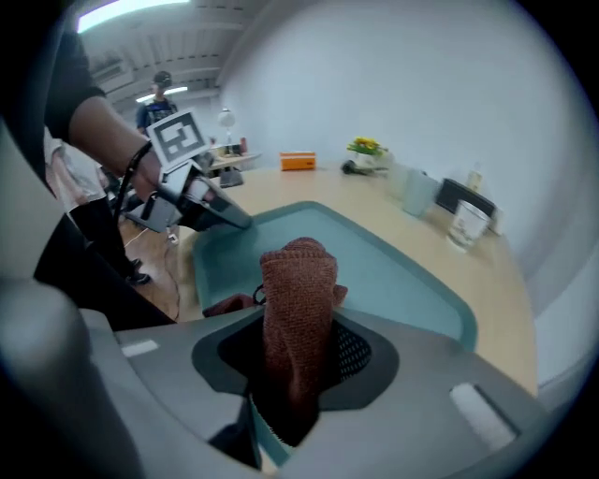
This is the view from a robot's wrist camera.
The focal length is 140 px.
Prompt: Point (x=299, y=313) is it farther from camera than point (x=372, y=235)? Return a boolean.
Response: False

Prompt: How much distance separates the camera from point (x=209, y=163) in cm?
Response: Approx. 18.3 centimetres.

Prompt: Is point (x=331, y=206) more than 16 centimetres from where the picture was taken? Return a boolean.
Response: True

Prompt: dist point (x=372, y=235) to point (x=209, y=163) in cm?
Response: Approx. 28.6 centimetres.

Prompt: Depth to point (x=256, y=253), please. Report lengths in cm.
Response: Approx. 19.7 centimetres.

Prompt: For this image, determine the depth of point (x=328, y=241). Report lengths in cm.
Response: Approx. 21.9 centimetres.

